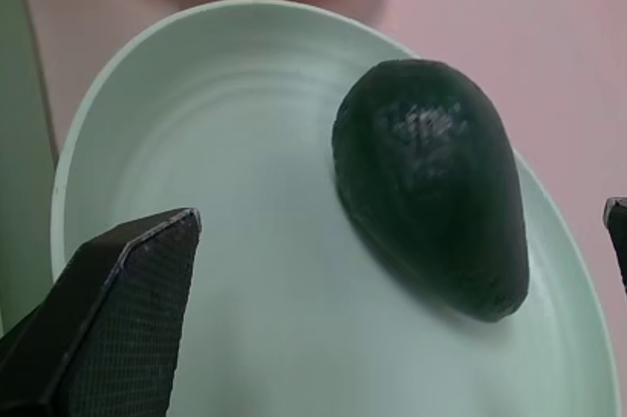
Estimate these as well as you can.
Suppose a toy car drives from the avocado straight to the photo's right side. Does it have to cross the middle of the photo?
no
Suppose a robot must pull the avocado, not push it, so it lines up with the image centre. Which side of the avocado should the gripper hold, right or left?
left
